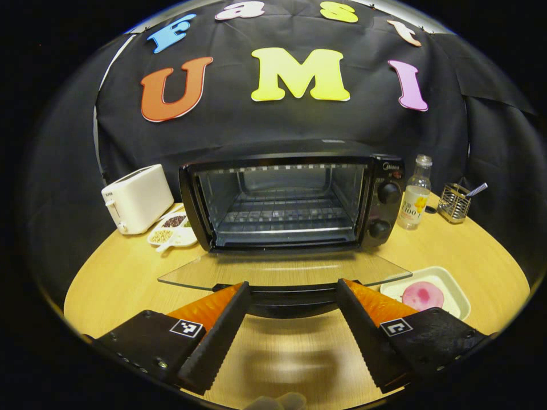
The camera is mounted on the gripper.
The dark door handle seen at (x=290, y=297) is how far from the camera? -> 13.4 cm
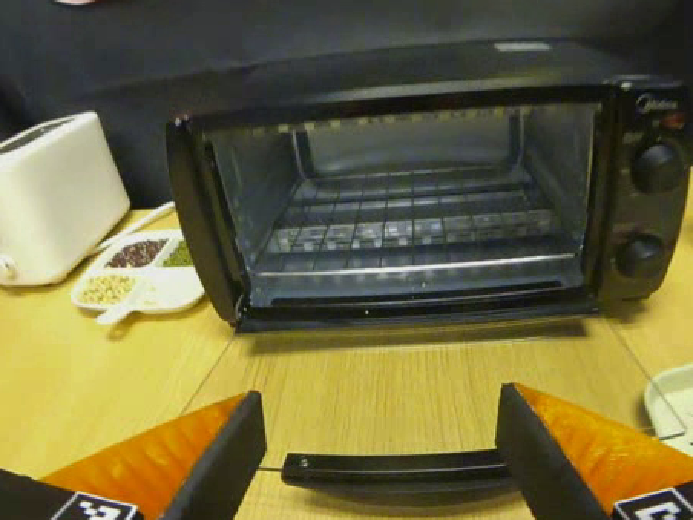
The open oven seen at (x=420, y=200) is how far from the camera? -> 43.8 cm
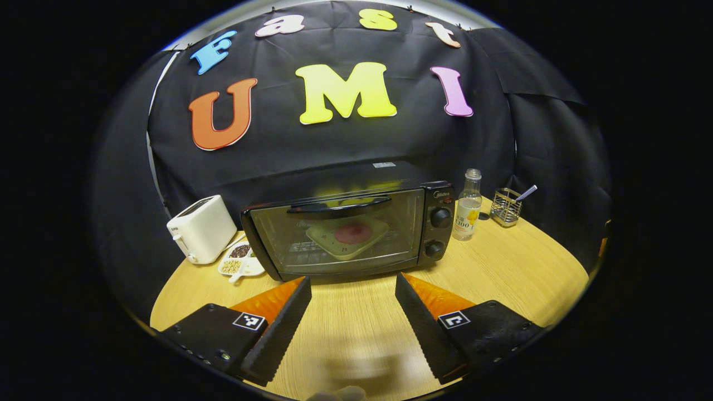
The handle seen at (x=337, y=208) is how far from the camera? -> 21.4 cm
